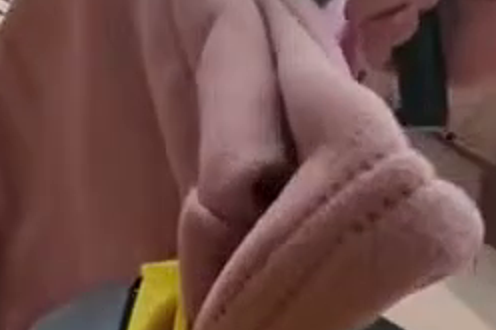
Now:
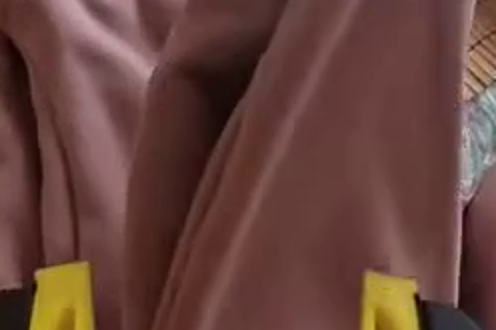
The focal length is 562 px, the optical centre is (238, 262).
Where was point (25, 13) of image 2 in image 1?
out of view
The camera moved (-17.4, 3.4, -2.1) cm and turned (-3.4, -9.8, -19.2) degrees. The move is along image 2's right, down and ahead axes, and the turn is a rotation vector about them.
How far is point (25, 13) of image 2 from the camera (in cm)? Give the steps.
Same point in image 1: out of view, so can't triangulate
Depth: about 28.3 cm
